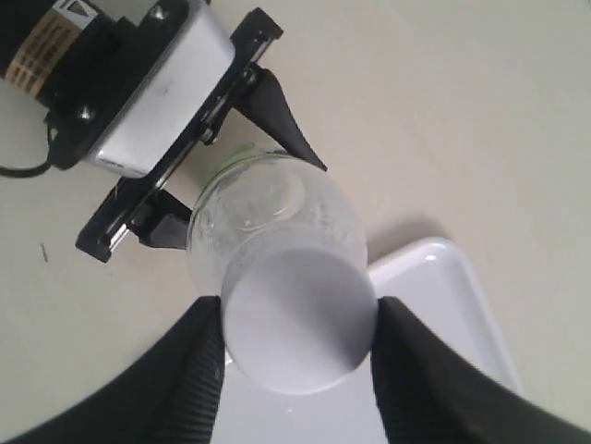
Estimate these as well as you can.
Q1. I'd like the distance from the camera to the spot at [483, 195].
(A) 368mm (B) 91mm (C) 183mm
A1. (A)

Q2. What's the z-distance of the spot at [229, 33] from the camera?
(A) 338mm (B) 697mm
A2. (A)

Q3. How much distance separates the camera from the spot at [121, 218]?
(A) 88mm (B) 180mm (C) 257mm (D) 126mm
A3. (C)

